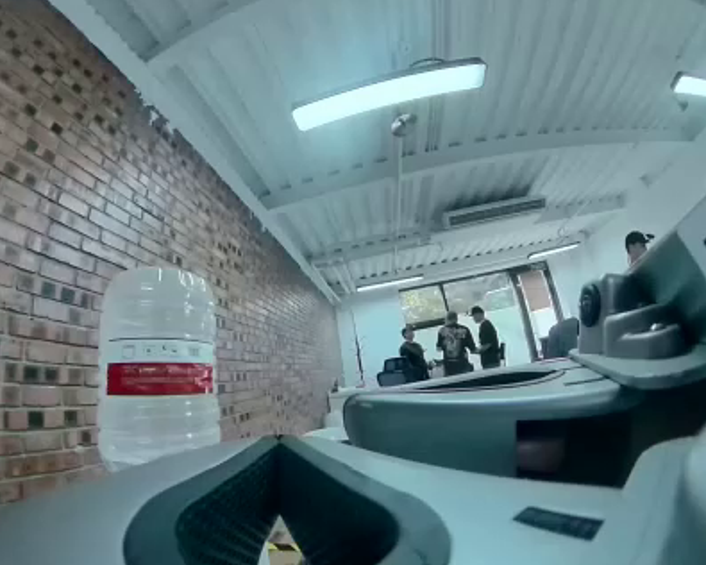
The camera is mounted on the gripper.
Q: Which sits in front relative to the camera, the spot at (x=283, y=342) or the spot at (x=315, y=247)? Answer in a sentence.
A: The nearer to the camera, of the spot at (x=283, y=342) and the spot at (x=315, y=247), is the spot at (x=283, y=342).
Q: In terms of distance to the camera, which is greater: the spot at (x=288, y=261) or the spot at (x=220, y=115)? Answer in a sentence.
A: Of the spot at (x=288, y=261) and the spot at (x=220, y=115), the one sitting further away is the spot at (x=288, y=261).
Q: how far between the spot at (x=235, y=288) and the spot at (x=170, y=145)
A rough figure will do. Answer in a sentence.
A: The Euclidean distance from the spot at (x=235, y=288) to the spot at (x=170, y=145) measures 0.9 m.
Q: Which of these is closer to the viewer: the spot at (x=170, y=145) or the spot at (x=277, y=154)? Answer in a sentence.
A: Of the spot at (x=170, y=145) and the spot at (x=277, y=154), the camera is closer to the spot at (x=170, y=145).
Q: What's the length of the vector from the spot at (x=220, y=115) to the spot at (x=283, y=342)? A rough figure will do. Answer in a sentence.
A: Measured in 3D, the distance from the spot at (x=220, y=115) to the spot at (x=283, y=342) is 1.9 m.
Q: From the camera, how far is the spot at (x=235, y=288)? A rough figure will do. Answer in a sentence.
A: The estimated depth of the spot at (x=235, y=288) from the camera is 1.6 m.
